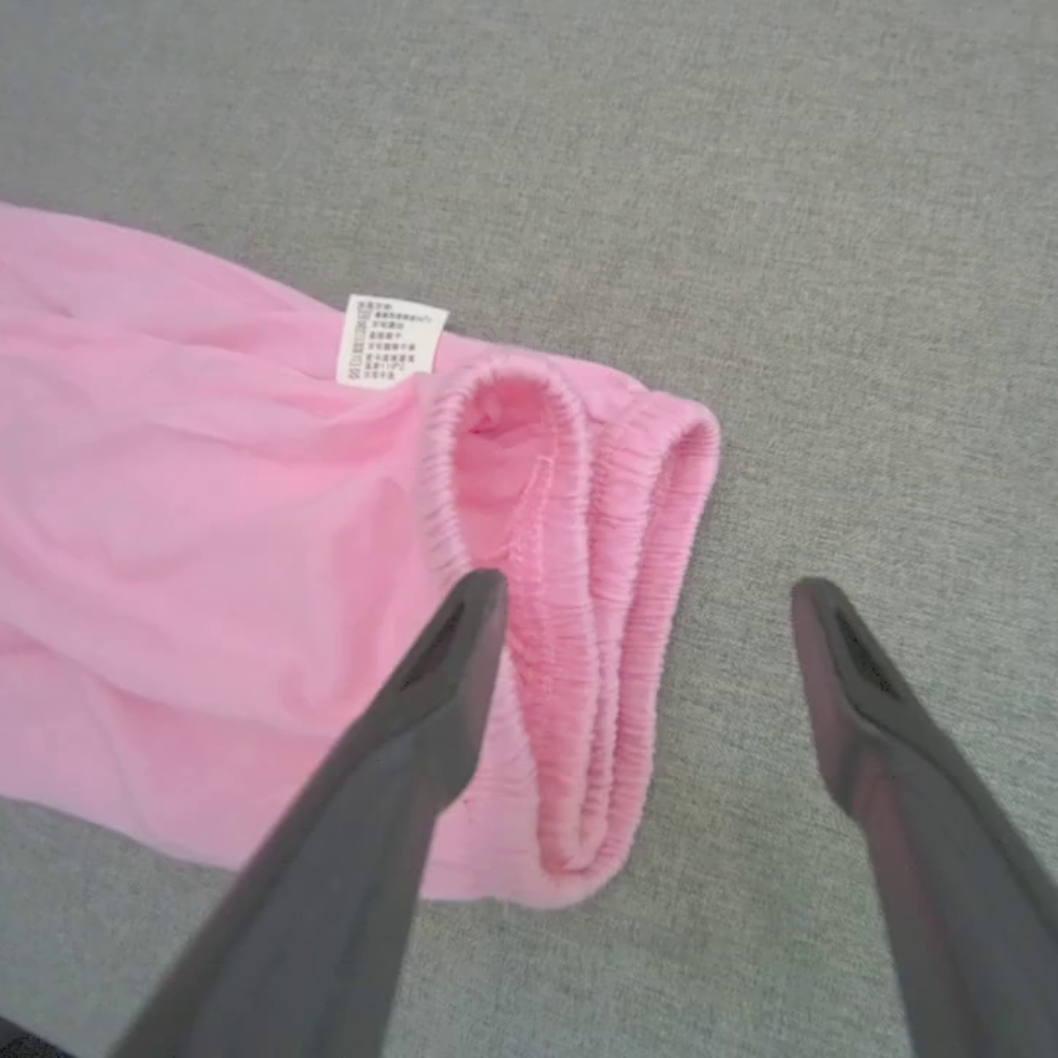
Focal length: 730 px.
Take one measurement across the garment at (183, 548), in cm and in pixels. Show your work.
Actual size ≈ 14.3 cm
Opposite edges: (104, 823), (262, 279)
Size in the image = sqrt((262 - 104)^2 + (823 - 279)^2) = 566 px
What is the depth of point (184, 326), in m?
0.20
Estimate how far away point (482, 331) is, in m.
0.19
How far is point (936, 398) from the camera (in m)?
0.17
